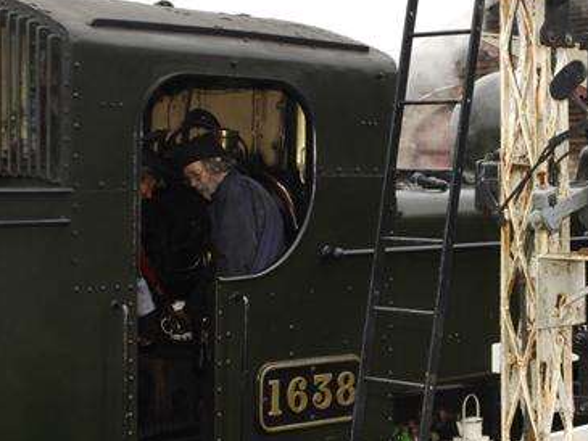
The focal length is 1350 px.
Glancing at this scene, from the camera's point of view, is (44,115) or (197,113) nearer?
(44,115)

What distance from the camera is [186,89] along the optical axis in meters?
5.63

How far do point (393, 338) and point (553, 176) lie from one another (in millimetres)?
1868

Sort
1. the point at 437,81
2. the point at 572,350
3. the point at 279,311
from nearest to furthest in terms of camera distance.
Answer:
the point at 572,350 < the point at 279,311 < the point at 437,81

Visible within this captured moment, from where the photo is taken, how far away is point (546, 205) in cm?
423

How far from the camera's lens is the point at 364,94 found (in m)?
5.72

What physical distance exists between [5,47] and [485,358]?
284cm

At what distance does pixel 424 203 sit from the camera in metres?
6.29

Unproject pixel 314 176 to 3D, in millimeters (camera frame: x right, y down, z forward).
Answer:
(87, -180, 5512)

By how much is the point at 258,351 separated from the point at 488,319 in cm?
164

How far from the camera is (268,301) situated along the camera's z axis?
5.35 m

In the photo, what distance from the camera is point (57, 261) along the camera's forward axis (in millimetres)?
4842

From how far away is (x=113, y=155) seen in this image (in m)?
4.97

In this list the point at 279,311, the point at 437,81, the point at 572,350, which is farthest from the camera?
the point at 437,81

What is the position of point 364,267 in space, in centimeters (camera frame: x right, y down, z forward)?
(30, 20, 574)

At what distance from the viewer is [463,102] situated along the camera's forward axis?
13.1 ft

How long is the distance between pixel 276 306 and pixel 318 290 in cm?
24

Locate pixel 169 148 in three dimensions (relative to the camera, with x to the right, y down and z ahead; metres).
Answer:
(-0.56, -0.33, 6.26)

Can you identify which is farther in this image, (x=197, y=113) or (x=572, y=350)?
(x=197, y=113)

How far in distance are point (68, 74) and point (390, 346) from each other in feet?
6.62

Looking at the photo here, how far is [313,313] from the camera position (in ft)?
18.1

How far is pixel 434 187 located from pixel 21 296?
2.62 meters

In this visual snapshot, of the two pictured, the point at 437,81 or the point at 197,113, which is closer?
the point at 197,113
